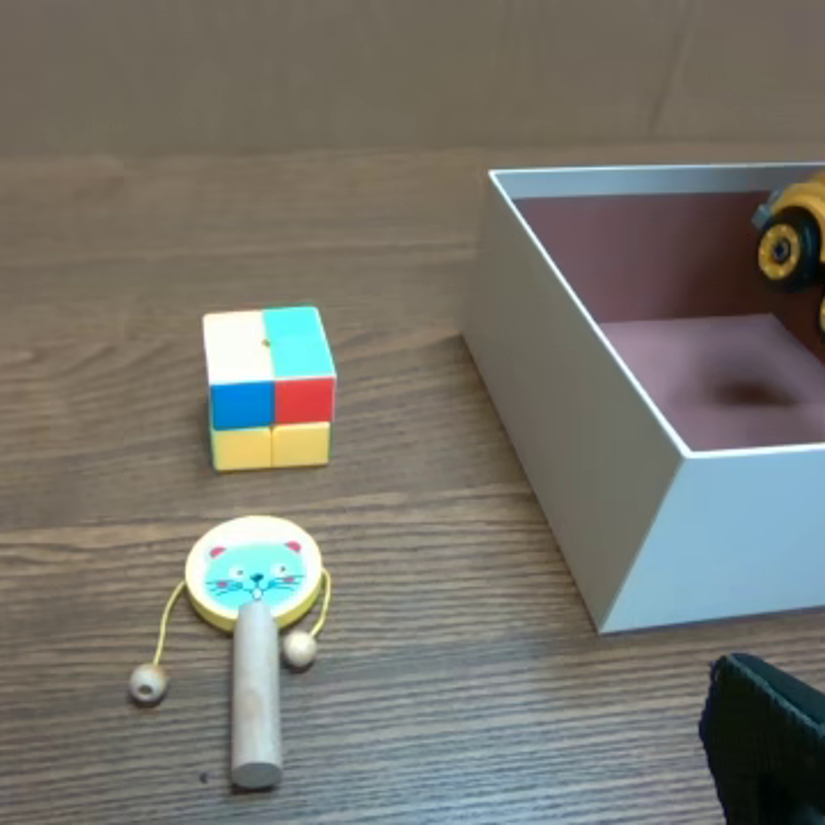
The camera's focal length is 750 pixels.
Which way along the left-right axis of the frame is the hand from the cube at (x=269, y=358)?
right
For the gripper to distance itself from the yellow cat-face rattle, does it need to move left or right?
right
With respect to the picture, does the cube at (x=269, y=358) head down or up to reach the yellow cat-face rattle?
down
